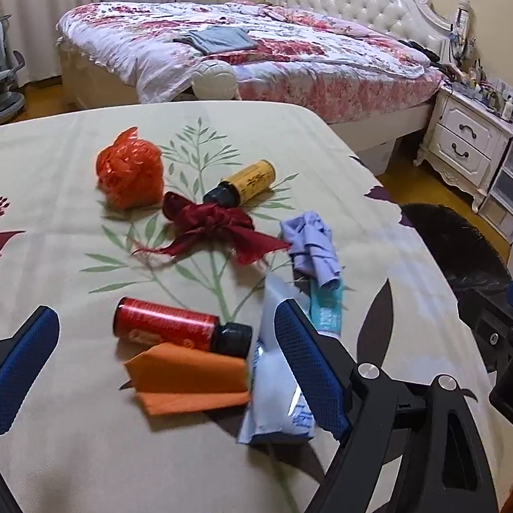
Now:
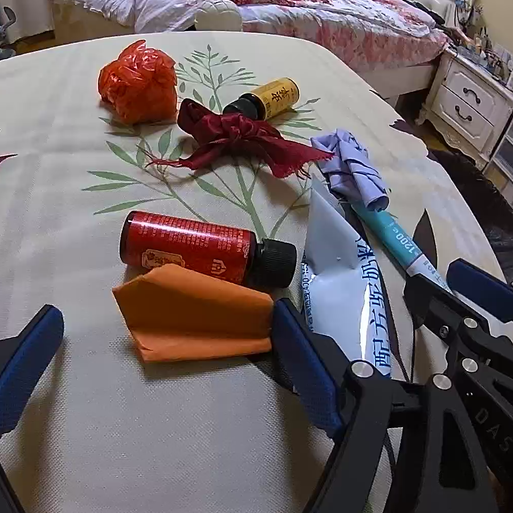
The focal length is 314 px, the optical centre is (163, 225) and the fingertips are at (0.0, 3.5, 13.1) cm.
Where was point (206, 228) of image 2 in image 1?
[180, 313]
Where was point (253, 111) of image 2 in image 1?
[230, 197]
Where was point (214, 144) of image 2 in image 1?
[191, 233]
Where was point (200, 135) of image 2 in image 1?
[180, 224]
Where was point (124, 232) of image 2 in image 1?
[116, 314]
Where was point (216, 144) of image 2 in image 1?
[193, 233]
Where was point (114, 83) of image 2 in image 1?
[108, 173]
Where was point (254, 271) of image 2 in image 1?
[217, 348]
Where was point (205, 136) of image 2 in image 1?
[184, 225]
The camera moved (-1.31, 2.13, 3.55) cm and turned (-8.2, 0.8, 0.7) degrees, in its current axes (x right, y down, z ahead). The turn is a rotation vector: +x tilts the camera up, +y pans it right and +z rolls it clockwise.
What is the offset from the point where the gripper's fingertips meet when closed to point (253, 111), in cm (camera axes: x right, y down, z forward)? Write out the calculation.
Match in image 1: (230, 197)
Lens distortion: too large to triangulate
Depth by eye ≈ 18.8 cm
Right of the camera ≈ 5.9 cm
Down from the camera ≈ -7.4 cm
From the fingertips = (right, down, depth) - fingertips = (5.9, -7.4, 18.8) - (0.0, 3.5, 13.1) = (5.9, -10.9, 5.7) cm
If I closed now, would that point be between the fingertips? no
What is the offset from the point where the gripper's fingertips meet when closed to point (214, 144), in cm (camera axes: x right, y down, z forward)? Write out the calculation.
Match in image 1: (191, 233)
Lens distortion: small
With the camera's turn undone = (191, 233) rotated by (8.2, -0.8, -0.7) degrees = (187, 188)
Disparity in y = 188 - 144 = 44 px
Pixels from centre = 188 - 225 = -37 px
Depth = (focal length * move down - pixels from centre * move ahead) / disparity = (314 * 2.13 - (-37) * 3.55) / 44 = (668.82 - (-131.35)) / 44 = 800.17 / 44 = 18.2 cm
Right of the camera = (x - centre x) * depth / focal length = (214 - 163) * 18.2 / 314 = 3.0 cm
Down from the camera = (y - centre y) * depth / focal length = (144 - 225) * 18.2 / 314 = -4.7 cm
From the fingertips = (right, down, depth) - fingertips = (3.0, -4.7, 18.2) - (0.0, 3.5, 13.1) = (3.0, -8.2, 5.1) cm
If I closed now, would that point be between the fingertips? no
